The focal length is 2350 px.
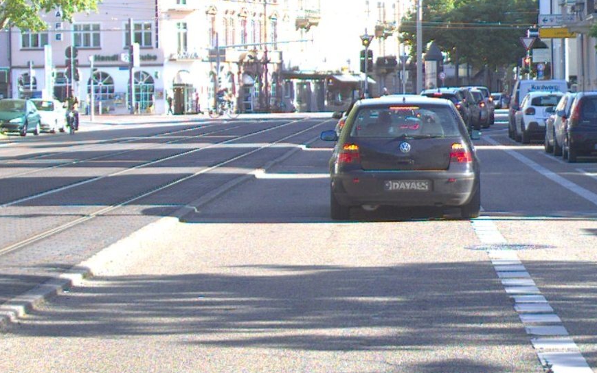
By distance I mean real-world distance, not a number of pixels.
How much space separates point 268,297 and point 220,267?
2981mm

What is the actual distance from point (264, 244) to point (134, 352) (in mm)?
9000

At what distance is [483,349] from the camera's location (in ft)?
44.3

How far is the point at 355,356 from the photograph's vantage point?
1313 centimetres

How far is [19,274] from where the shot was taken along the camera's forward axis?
1811cm

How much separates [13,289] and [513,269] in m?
4.38

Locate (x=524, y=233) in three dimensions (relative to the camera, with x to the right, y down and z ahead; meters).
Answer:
(2.29, 0.48, 23.88)

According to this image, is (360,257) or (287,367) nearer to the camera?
(287,367)

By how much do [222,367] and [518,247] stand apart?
30.8ft

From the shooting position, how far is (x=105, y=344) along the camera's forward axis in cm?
1407

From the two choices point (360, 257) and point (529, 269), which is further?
point (360, 257)

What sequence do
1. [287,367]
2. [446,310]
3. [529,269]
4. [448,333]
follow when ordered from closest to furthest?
1. [287,367]
2. [448,333]
3. [446,310]
4. [529,269]

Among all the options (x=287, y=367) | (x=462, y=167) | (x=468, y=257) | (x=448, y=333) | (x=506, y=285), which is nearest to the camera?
(x=287, y=367)

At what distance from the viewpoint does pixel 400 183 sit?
2551 cm

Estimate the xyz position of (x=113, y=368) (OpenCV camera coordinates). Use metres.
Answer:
(-0.99, 0.97, 12.69)

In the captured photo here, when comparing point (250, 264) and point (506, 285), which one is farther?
point (250, 264)

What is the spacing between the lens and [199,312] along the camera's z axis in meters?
15.9

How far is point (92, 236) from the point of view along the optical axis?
22.2 meters

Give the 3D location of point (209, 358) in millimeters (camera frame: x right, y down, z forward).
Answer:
(-490, 949, 13168)

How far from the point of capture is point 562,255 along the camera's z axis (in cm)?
2057

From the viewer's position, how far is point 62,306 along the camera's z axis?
639 inches

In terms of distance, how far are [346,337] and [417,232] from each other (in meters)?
10.0

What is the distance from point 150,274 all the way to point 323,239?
4.52m
